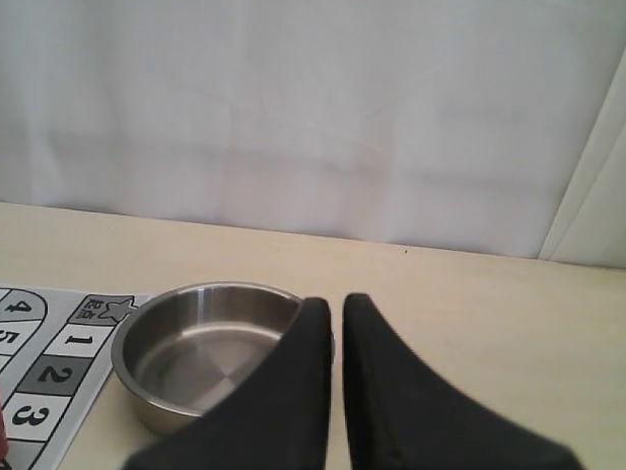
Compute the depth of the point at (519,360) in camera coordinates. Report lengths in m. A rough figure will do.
Depth: 0.51 m.
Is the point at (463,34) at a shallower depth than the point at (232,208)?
yes
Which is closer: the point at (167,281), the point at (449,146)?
Looks like the point at (167,281).
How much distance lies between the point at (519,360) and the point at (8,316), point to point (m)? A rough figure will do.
Estimated: 0.50 m.
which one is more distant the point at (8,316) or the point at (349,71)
The point at (349,71) is further away.
